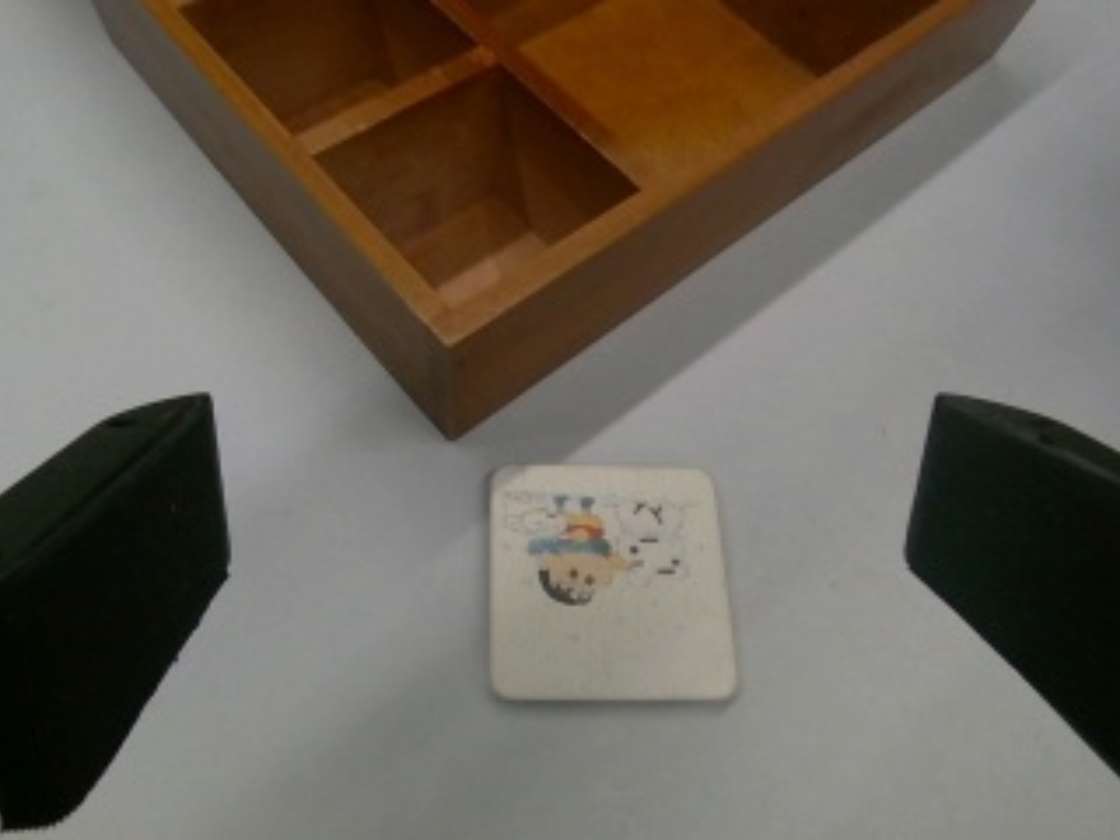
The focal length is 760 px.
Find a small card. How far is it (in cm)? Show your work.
Pixel: (614, 582)
Endpoints: (491, 582), (726, 582)
Span in pixels = 726 - 491 = 235 px
Physical span ~ 5.8 cm
Depth = focal length * physical span / span in pixels = 760 * 5.8 / 235 = 18.8 cm
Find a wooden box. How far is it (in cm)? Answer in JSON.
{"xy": [547, 159], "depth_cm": 20.4}
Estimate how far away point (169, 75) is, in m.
0.219
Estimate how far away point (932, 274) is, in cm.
23.8
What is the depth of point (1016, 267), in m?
0.242
